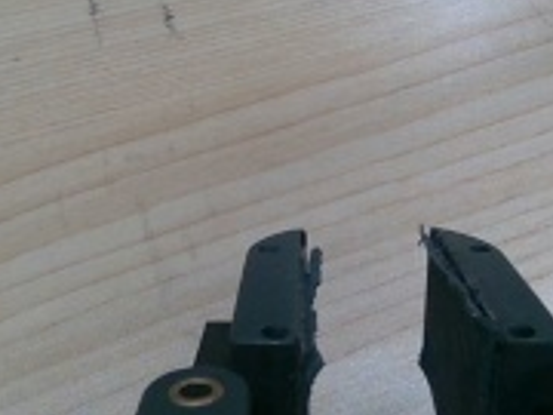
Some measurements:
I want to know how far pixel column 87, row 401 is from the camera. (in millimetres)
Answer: 137 mm
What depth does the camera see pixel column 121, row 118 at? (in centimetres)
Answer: 18 cm
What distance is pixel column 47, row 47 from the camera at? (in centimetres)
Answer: 20 cm
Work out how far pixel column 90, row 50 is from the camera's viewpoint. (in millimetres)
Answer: 194 mm
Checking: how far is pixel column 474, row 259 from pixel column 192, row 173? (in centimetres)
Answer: 9 cm
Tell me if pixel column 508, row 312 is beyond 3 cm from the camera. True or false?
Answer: True
